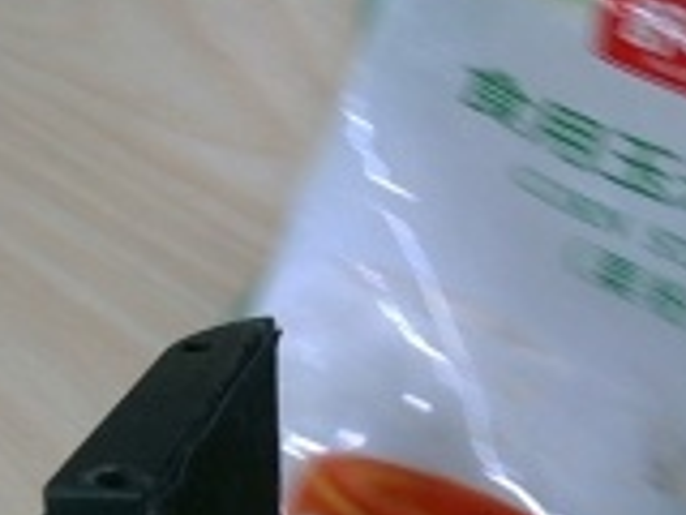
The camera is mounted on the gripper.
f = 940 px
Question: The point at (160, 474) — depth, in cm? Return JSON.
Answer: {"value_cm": 7.0}

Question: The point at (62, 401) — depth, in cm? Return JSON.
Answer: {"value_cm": 18.4}

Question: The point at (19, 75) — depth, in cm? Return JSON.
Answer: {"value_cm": 21.9}

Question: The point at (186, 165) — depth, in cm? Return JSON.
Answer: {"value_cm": 20.0}

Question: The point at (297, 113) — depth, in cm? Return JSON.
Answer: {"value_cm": 19.9}

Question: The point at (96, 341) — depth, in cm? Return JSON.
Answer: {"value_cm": 18.7}

